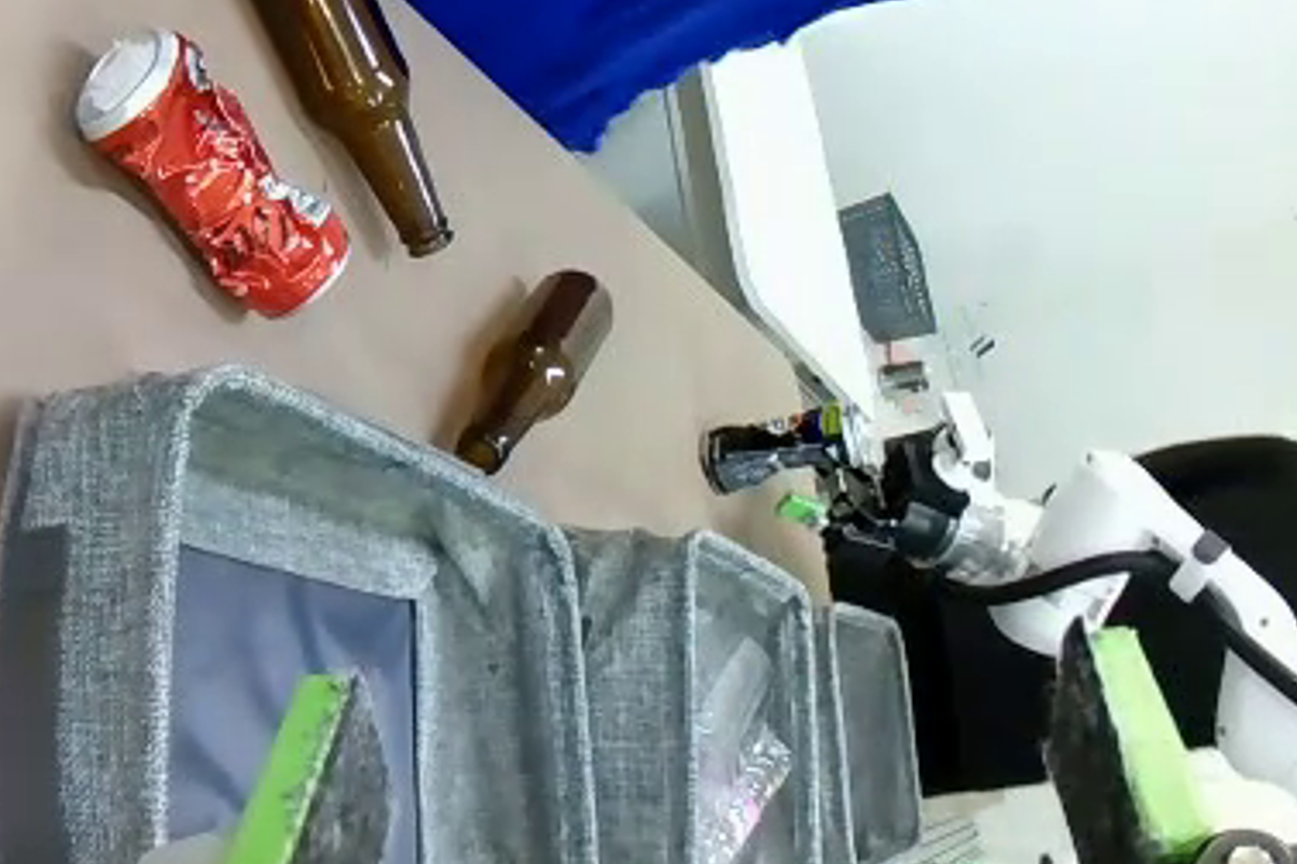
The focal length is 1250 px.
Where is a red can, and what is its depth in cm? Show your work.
Position in the image: (215, 170)
Opposite edges: (104, 51), (318, 294)
Apparent size = sqrt((318 - 104)^2 + (294 - 51)^2) = 324 px
Real size: about 12.9 cm
Distance = focal length * real size / apparent size = 1250 * 12.9 / 324 = 49.8 cm
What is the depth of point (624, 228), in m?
0.98
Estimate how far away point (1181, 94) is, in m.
2.95
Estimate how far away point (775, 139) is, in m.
1.68
